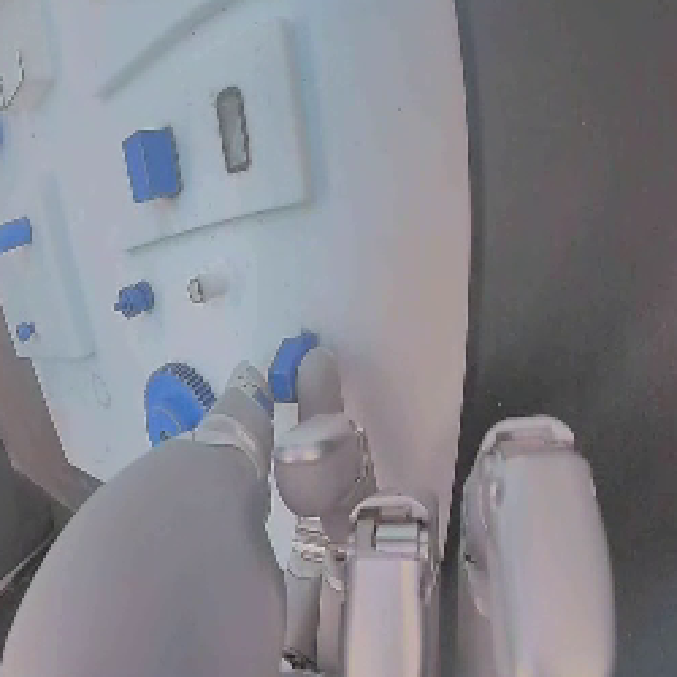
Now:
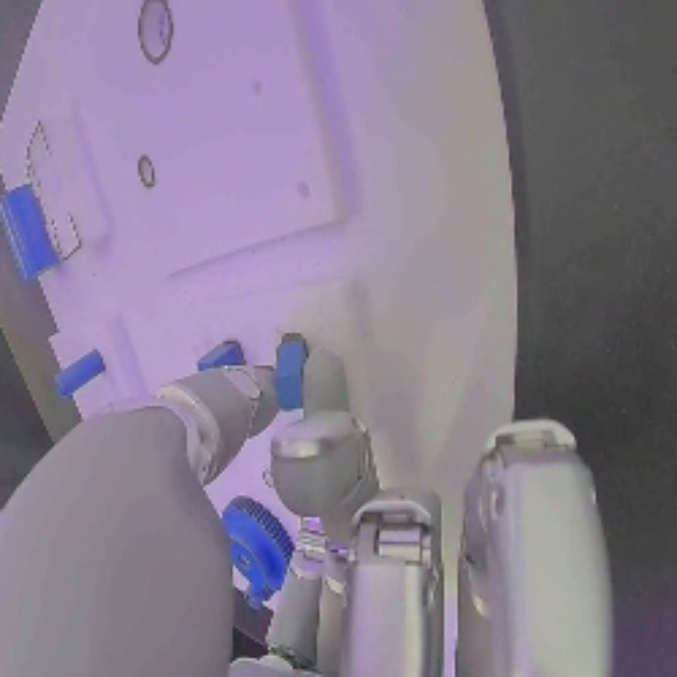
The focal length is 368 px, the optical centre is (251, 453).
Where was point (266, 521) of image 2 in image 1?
[191, 387]
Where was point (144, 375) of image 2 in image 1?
[73, 243]
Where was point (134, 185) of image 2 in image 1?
[85, 6]
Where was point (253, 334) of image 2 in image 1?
[186, 117]
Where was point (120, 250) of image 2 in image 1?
[63, 92]
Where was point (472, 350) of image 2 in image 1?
[422, 75]
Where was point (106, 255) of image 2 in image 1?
[49, 106]
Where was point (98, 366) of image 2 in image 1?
[25, 235]
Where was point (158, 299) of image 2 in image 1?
[94, 132]
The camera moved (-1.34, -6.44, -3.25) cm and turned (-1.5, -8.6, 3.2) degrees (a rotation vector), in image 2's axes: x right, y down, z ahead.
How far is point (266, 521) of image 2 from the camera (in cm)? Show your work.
Same point in image 1: (191, 387)
Lens distortion: too large to triangulate
Depth ~ 22.2 cm
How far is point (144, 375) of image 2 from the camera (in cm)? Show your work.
Same point in image 1: (73, 243)
Lens distortion: too large to triangulate
Depth ~ 24.7 cm
